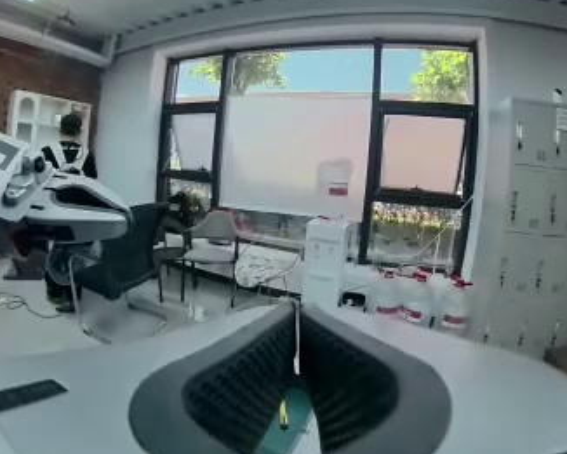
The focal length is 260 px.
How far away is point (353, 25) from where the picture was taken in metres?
2.04

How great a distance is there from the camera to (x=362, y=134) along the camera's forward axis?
2590 millimetres

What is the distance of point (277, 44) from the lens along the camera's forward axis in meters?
2.64

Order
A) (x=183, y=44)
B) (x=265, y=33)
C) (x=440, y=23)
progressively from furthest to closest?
(x=183, y=44) → (x=265, y=33) → (x=440, y=23)

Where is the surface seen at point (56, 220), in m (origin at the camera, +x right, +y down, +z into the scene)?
(-0.223, 0.002, 0.217)

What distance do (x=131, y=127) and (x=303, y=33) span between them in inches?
105.42

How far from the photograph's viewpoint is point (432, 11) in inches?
67.04

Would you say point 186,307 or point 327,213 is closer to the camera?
point 327,213

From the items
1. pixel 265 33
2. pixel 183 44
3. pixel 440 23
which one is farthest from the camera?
pixel 183 44

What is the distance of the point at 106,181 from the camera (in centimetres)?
362.5

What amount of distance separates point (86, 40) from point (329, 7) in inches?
142.74

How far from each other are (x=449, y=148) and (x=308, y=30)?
6.352 ft

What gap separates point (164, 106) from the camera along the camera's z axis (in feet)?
11.04

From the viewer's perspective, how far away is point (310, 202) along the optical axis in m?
2.99

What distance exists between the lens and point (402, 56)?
2.25m

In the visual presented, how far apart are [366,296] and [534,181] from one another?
5.638ft

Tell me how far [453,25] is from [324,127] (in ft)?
5.58

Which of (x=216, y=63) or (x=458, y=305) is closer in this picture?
(x=458, y=305)

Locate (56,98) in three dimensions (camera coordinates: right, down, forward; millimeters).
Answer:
(-3089, -1572, 2629)

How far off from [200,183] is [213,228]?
0.92m

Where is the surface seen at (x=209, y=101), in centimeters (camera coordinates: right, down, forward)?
(-100.1, -162.7, 315.3)

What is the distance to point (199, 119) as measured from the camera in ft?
10.76

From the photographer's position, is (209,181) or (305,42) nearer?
(305,42)
